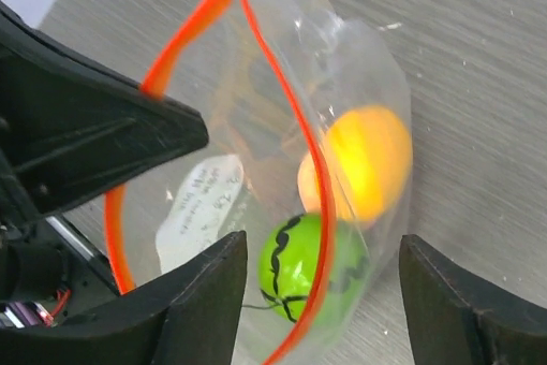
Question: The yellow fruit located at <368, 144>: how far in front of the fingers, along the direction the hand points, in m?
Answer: Approximately 0.130 meters

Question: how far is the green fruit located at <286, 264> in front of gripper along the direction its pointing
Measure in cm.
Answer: Approximately 6.3 centimeters

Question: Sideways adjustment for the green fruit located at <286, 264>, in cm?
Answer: 2.6 centimeters to the left

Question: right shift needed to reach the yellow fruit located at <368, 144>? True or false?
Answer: True

